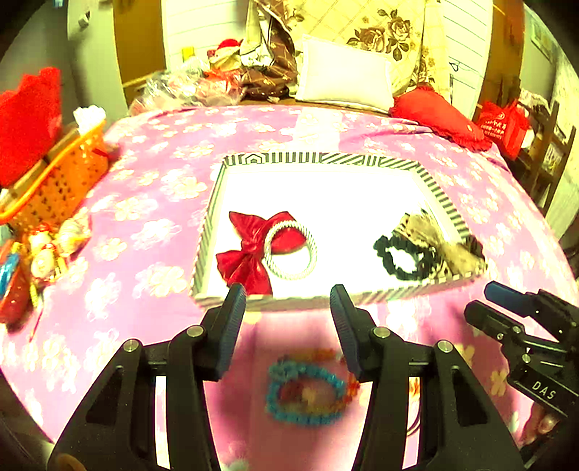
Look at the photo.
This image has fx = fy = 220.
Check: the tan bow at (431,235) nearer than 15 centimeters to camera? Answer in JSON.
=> {"value": false}
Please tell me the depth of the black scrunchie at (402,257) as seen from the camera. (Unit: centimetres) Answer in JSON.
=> {"value_cm": 24.0}
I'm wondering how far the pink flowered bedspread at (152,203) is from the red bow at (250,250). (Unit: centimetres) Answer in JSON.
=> {"value_cm": 19.1}
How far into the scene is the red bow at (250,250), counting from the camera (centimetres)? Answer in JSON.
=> {"value_cm": 21.5}
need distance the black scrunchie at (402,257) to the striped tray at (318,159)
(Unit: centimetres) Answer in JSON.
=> {"value_cm": 18.8}
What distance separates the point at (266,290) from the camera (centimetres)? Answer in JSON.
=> {"value_cm": 20.1}
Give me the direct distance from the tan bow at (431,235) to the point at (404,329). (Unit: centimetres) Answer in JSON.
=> {"value_cm": 12.0}
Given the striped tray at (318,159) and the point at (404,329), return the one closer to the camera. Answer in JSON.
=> {"value": "point at (404,329)"}
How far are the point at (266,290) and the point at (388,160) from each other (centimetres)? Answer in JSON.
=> {"value_cm": 28.6}
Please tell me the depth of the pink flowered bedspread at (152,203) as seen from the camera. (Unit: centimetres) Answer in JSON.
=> {"value_cm": 28.7}
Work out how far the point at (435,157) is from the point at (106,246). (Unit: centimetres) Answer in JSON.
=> {"value_cm": 68.2}
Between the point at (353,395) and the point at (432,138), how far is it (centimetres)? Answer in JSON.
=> {"value_cm": 69.3}
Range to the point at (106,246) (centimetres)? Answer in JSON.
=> {"value_cm": 24.0}
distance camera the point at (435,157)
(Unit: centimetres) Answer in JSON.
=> {"value_cm": 43.4}
